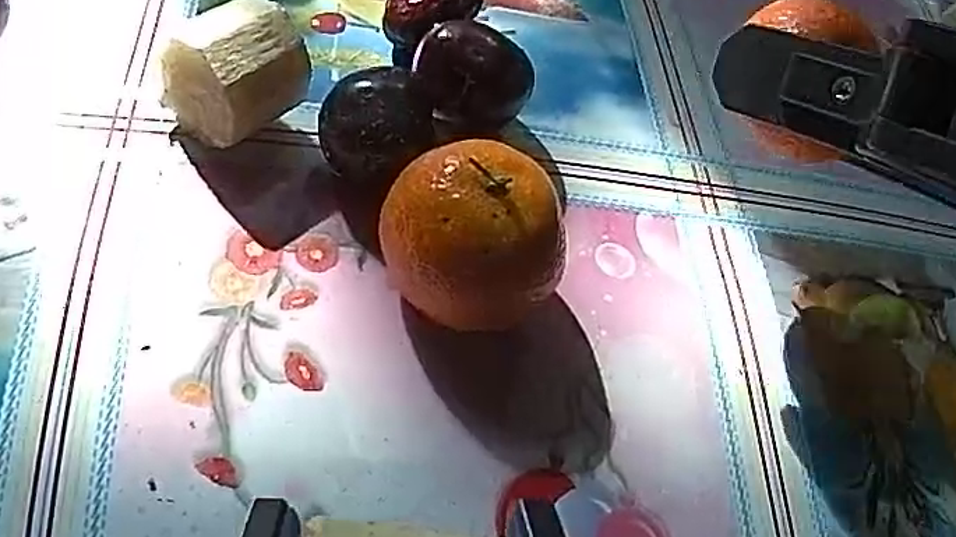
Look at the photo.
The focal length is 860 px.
### With columns numbered from the left edge, is the column shift that would bring the banana chunk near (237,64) to the centre negative or positive?
positive

### Asked to hand over the left-hand one of the two as seen in the picture, which would you give, the banana chunk or the dark plum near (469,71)?
the banana chunk

